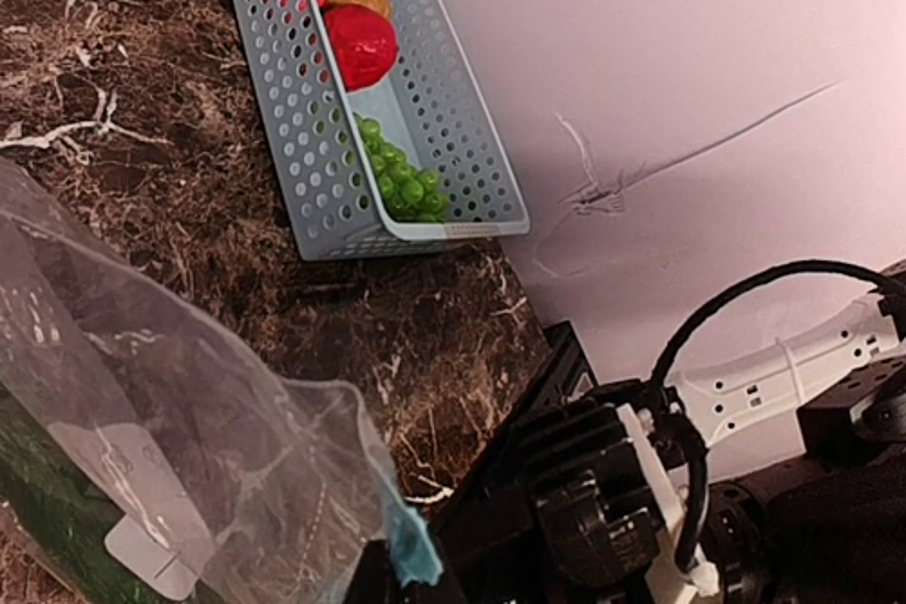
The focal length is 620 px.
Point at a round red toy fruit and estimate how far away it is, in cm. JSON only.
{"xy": [362, 40], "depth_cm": 46.0}
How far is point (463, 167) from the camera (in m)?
0.555
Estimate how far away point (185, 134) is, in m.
0.377
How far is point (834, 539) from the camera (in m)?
0.142
